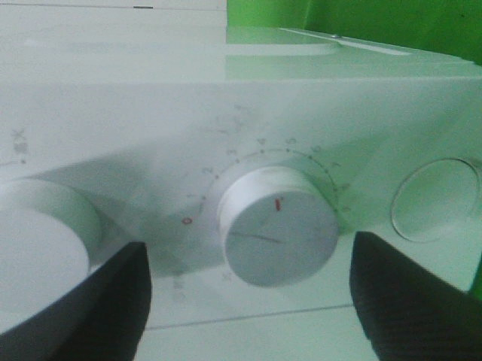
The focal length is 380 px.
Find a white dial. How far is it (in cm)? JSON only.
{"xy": [278, 226], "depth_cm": 11.0}
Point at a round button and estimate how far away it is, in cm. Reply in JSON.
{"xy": [436, 198], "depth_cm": 13.0}
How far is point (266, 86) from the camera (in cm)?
10.9
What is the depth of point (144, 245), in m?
0.110
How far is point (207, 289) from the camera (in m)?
0.138
